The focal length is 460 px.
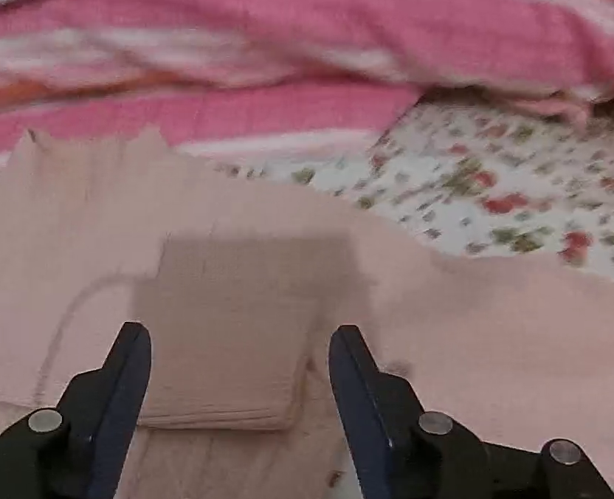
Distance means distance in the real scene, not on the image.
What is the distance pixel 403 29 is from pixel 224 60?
146mm

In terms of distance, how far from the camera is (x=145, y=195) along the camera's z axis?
0.947 ft

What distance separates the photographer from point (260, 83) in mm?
364

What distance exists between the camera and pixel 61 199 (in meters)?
0.293

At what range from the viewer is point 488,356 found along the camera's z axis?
20.2cm

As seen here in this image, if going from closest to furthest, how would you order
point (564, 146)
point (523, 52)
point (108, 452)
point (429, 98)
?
point (108, 452), point (523, 52), point (564, 146), point (429, 98)

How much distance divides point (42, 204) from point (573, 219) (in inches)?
14.81

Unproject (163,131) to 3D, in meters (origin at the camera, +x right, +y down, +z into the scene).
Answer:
(-0.115, -0.095, 0.348)

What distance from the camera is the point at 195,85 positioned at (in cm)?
37.4

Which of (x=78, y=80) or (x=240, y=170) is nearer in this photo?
(x=240, y=170)

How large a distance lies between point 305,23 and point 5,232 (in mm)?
272

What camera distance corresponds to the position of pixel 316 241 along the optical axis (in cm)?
26.2

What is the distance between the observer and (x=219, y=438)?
0.172m

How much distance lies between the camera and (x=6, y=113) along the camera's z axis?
1.255ft

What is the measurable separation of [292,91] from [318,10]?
76 mm

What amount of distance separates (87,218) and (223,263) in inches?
4.23

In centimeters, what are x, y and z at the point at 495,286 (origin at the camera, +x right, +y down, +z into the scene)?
(9.6, 2.0, 21.7)

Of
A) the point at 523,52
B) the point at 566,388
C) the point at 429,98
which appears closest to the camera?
the point at 566,388

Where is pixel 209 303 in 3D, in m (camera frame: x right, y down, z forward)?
(-0.049, 0.028, 0.226)

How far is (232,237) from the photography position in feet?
0.864

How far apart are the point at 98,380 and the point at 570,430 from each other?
0.192 meters

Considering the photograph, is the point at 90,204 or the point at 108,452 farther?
the point at 90,204

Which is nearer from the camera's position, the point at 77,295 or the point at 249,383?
the point at 249,383
